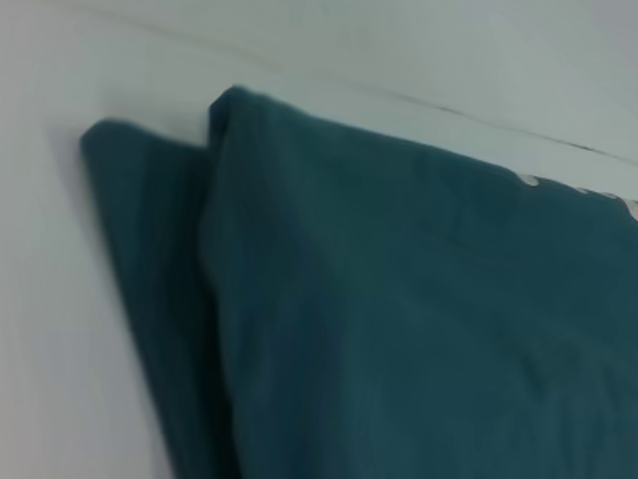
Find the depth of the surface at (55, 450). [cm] about 25.6 cm
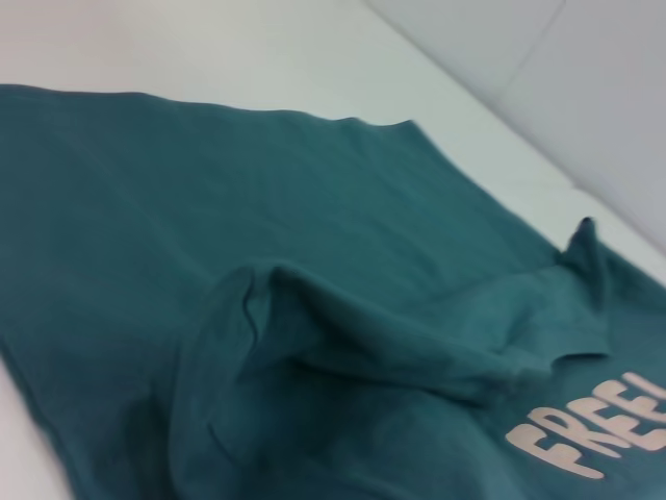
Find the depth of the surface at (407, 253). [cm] about 46.4 cm
